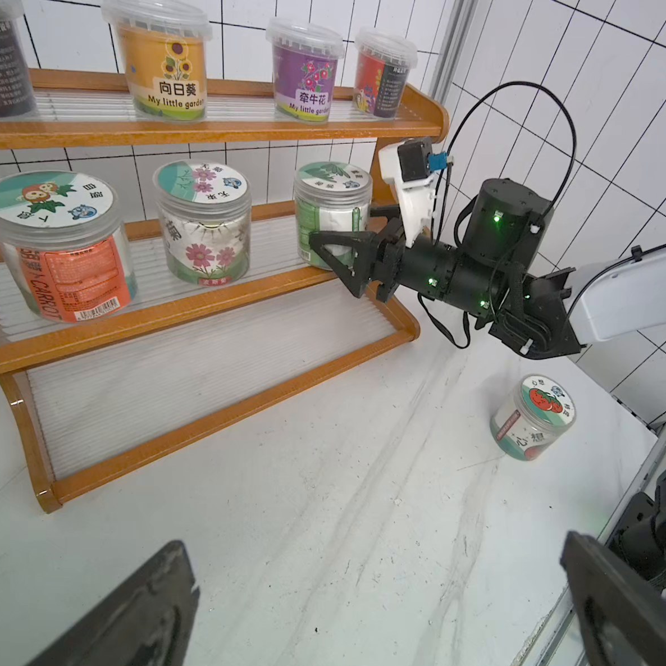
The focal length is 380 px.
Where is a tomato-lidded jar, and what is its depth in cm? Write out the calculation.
Position in the image: (535, 416)
Opposite edges: (504, 452), (560, 385)
Size in pixels = sqrt((560 - 504)**2 + (452 - 385)**2) = 87 px
Real size ~ 11.6 cm
Distance = focal length * real size / size in pixels = 380 * 11.6 / 87 = 50.7 cm
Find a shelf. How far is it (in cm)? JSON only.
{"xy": [160, 321], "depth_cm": 33.2}
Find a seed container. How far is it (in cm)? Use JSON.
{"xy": [333, 214], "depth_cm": 37.0}
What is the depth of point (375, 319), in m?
0.630
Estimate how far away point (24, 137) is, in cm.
23.4
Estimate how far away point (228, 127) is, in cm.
31.0
